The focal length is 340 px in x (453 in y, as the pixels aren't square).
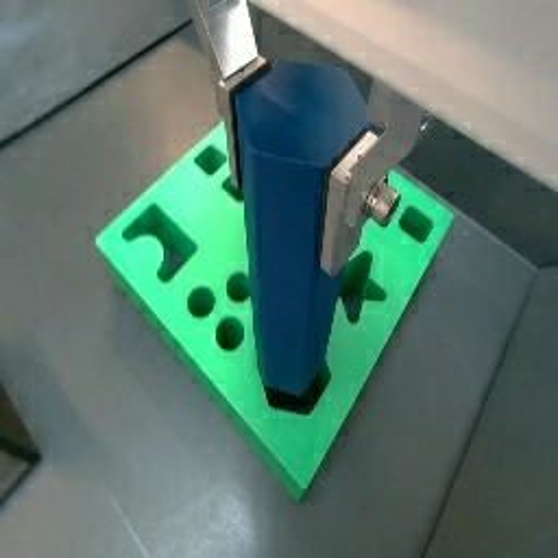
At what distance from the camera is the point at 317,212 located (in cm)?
12.2

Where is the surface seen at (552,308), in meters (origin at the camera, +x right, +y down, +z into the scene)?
(0.236, 0.019, 0.284)

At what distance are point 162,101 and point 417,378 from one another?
385 millimetres

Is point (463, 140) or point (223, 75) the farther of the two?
point (463, 140)

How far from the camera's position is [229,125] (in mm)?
137

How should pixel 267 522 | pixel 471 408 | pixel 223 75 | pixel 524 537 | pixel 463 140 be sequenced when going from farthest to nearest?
1. pixel 463 140
2. pixel 471 408
3. pixel 267 522
4. pixel 524 537
5. pixel 223 75

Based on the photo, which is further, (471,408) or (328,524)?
(471,408)

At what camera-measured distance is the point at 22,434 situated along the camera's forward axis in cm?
25.2

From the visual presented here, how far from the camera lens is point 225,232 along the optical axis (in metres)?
0.291

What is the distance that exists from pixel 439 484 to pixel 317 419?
0.112 m

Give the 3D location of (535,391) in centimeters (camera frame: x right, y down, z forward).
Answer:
(19.2, 6.2, 24.6)

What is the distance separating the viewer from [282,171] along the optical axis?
11.5cm

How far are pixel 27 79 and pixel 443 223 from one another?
0.482 metres

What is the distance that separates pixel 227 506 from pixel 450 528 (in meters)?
0.155

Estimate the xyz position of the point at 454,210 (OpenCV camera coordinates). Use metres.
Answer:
(0.199, -0.056, 0.370)

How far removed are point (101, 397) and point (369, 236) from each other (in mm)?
246

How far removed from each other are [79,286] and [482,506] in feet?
1.159

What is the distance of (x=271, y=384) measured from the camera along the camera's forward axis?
20.7 cm

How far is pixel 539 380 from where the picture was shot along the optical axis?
250mm

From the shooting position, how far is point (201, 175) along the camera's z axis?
1.038ft

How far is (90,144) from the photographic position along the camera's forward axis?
40.2 cm

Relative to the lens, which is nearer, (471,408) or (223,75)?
(223,75)

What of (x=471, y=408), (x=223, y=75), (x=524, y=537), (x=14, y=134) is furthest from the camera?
(x=14, y=134)
